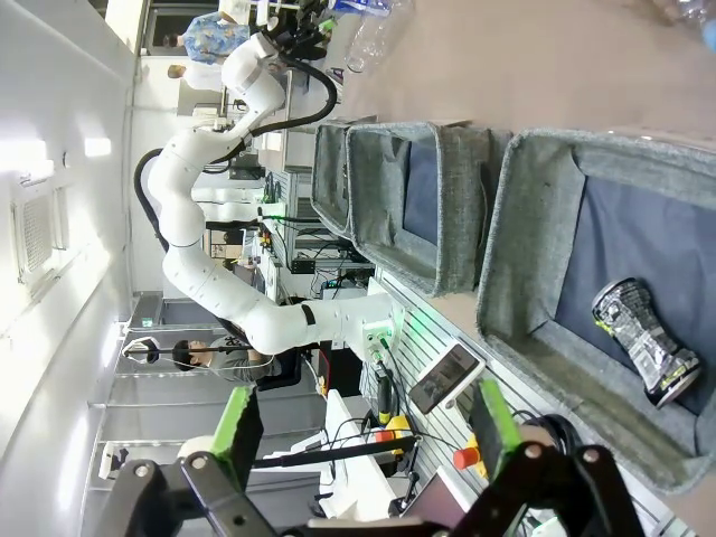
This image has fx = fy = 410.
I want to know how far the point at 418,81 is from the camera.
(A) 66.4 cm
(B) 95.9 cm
(A)

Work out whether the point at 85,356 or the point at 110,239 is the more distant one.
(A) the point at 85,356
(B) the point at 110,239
(B)

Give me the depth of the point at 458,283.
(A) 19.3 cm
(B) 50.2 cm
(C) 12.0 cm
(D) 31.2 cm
(B)

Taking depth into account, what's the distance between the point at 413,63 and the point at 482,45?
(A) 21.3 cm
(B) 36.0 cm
(A)

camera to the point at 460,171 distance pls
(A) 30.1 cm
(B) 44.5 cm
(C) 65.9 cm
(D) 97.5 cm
(B)

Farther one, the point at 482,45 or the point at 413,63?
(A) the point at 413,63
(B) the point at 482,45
(A)

